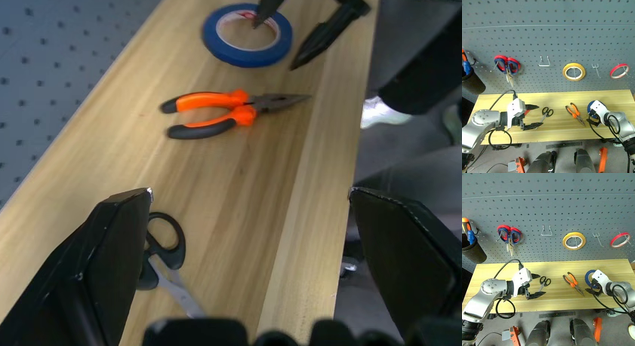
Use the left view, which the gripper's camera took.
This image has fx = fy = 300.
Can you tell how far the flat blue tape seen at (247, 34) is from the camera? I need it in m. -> 0.329
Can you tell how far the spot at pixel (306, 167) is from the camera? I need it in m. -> 0.253
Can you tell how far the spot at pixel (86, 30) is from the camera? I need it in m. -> 0.273
